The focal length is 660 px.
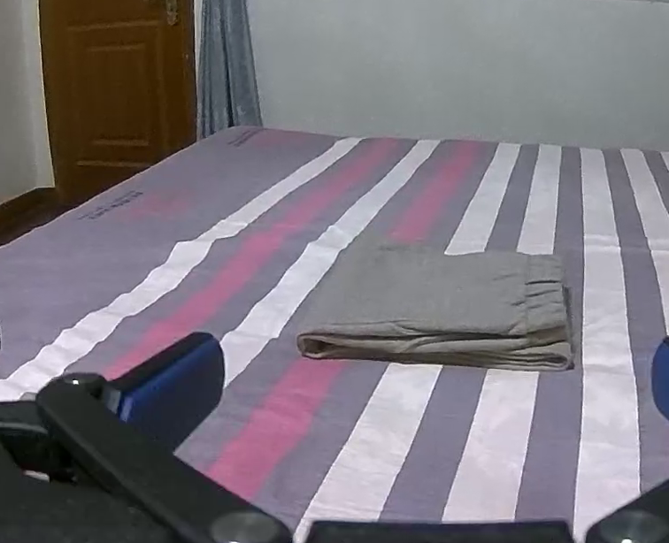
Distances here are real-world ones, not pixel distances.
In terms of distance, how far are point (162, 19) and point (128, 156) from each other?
0.63 m

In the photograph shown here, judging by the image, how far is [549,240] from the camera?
3.332 ft

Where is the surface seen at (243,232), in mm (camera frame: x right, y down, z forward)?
(-154, -64, 1111)

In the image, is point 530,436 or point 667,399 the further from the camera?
point 530,436

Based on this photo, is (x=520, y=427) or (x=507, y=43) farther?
(x=507, y=43)

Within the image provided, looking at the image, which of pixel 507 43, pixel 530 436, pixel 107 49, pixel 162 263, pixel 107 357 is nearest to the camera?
pixel 530 436

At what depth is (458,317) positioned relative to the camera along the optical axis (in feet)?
2.40

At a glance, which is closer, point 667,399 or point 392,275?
point 667,399

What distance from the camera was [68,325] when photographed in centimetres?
82.4

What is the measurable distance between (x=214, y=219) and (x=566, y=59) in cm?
162.0

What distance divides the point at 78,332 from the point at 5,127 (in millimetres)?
2419

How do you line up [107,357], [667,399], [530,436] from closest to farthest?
[667,399] → [530,436] → [107,357]

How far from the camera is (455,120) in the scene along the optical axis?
94.54 inches

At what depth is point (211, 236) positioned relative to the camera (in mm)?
1099

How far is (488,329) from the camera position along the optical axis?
703 mm

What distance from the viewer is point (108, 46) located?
8.873ft

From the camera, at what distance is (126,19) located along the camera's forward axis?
263.4cm

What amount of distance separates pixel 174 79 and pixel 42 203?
96.1 cm

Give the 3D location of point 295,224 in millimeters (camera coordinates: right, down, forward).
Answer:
(-68, -80, 1138)

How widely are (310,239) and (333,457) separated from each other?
1.776 feet

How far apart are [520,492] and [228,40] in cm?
222.4

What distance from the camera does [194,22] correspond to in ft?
8.37

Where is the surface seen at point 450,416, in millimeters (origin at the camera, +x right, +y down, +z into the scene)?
(109, 142, 626)
